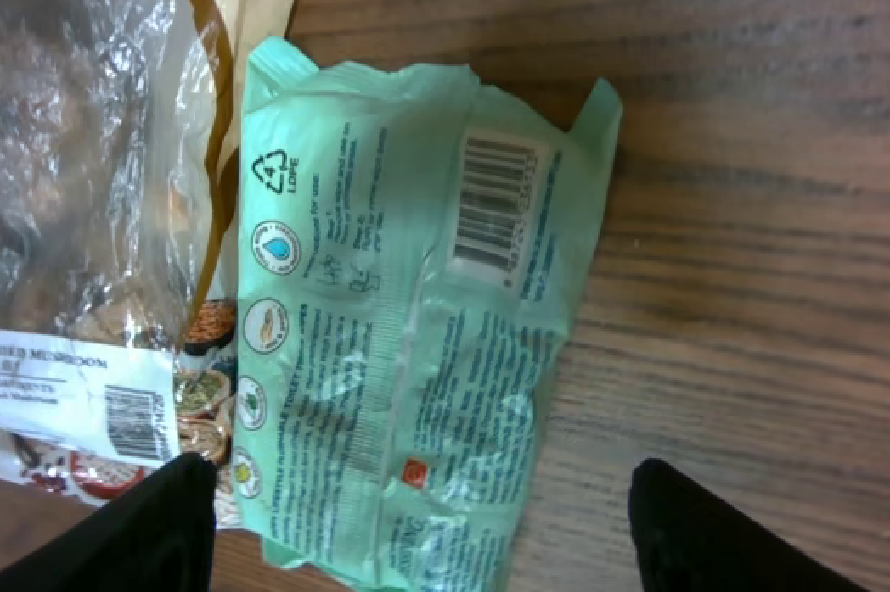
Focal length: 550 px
Turn this picture upside down. Is the green packet at [420, 216] then on the right or left of the black barcode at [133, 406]?
Answer:
Left
Suppose the image is rotated 180 degrees. Which of the green packet at [420, 216] or the black barcode would end up nearer the bottom edge?
Answer:
The green packet
After applying np.flipud to the image, which would appear higher, the green packet at [420, 216] or the black barcode?
Answer:
The black barcode
With the camera turned upside down around its lens axis, which side of the green packet at [420, 216] would the black barcode be on, right or left?
Answer:
Right
